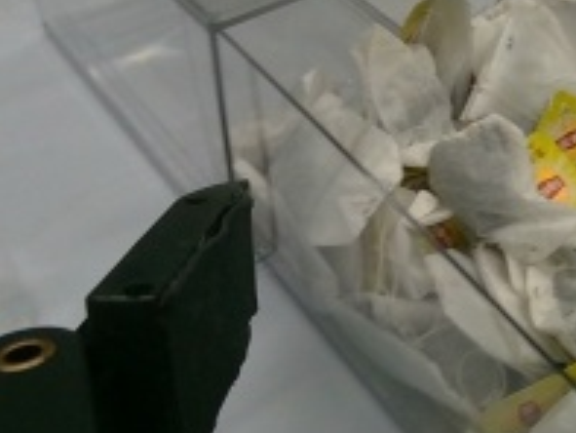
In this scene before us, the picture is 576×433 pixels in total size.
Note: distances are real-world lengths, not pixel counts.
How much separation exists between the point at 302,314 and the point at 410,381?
0.063 metres

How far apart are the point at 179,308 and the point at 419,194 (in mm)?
131

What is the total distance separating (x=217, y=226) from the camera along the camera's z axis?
0.088 m

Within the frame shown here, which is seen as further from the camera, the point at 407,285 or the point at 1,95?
the point at 1,95

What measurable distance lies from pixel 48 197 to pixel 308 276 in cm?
12.2

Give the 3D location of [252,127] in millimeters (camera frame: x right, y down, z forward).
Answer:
(-10, -26, 186)

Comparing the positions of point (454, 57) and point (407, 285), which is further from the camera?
point (454, 57)

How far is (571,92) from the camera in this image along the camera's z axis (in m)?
0.220

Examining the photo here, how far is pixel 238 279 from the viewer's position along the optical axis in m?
0.093

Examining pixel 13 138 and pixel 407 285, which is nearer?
pixel 407 285

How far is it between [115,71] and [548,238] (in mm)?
177

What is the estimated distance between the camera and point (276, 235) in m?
0.224

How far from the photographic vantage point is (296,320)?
9.26 inches

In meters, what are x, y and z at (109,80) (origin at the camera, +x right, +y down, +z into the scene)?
(-0.073, -0.057, 0.277)

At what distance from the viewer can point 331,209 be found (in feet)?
0.625

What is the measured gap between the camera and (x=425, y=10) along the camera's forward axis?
0.228 meters

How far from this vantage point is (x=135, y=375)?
0.073 metres

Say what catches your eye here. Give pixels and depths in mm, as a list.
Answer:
- tea bags (495, 191): 178 mm
